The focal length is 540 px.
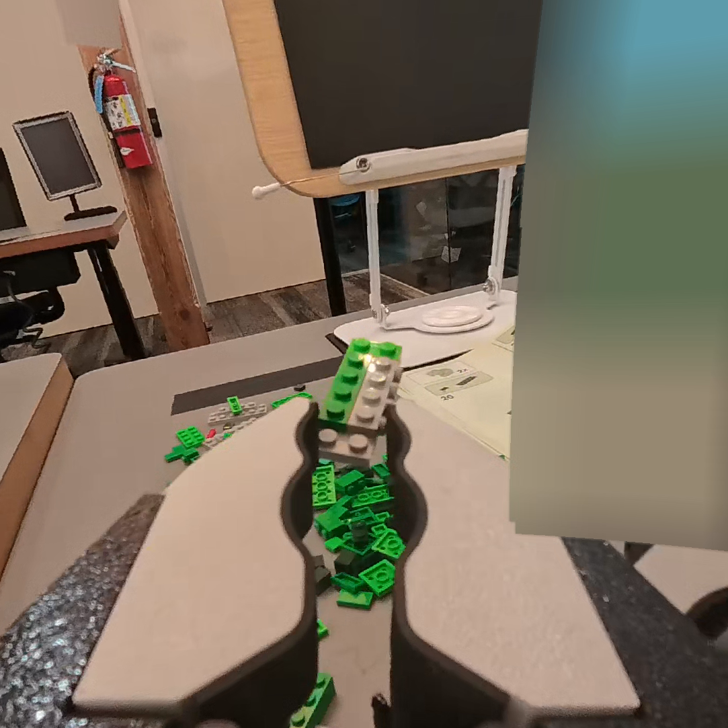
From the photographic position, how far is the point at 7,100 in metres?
3.222

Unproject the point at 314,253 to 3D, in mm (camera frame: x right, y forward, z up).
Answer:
(-367, 4078, 759)

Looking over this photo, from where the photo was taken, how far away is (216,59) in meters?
3.516

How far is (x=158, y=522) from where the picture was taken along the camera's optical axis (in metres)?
0.085

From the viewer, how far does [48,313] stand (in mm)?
2280

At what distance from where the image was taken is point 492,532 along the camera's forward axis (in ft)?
0.280

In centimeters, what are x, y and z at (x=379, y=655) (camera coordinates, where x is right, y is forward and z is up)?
(0.6, 20.5, -12.0)

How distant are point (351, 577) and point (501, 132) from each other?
17.13 inches

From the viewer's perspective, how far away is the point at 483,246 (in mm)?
3372

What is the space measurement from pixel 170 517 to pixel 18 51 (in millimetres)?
3973

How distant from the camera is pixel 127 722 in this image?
5.5cm

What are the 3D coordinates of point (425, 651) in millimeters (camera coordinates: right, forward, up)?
(8, 65, -37)

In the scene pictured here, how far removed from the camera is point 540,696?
0.059 m

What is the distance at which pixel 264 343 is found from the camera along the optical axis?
24.43 inches
